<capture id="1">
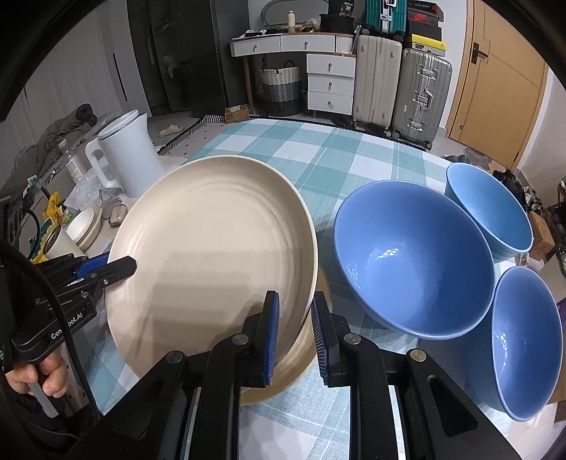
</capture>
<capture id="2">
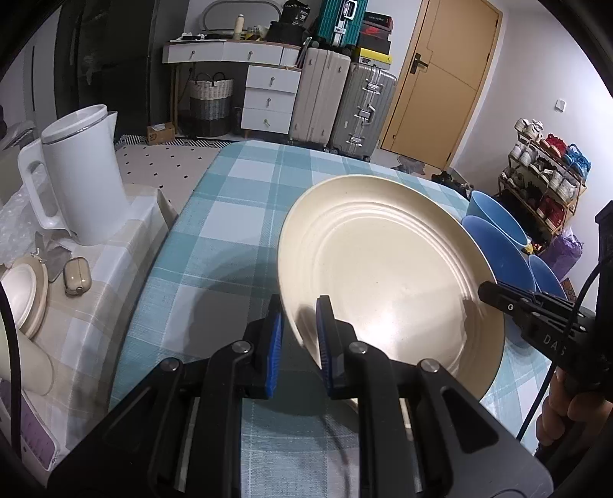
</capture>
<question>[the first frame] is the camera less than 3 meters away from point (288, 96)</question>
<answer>Yes</answer>
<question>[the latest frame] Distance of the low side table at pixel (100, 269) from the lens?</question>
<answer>Estimated at 0.34 meters.</answer>
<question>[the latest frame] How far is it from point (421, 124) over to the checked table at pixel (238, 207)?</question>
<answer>Close to 2.61 meters.</answer>
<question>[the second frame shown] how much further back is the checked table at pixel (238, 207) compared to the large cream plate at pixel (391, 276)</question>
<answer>0.21 meters behind.</answer>
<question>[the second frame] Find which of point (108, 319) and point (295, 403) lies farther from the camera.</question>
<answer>Point (108, 319), it's more distant.</answer>
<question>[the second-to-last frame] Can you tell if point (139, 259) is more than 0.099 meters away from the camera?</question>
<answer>Yes</answer>
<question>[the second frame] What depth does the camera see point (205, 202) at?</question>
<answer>About 0.39 meters.</answer>
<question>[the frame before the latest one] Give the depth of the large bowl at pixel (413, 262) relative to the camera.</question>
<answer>Approximately 0.26 meters.</answer>
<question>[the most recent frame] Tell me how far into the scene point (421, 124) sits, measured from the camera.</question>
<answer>I'd say 2.16 meters.</answer>
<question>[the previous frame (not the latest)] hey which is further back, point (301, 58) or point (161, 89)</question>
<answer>Point (161, 89) is the more distant one.</answer>
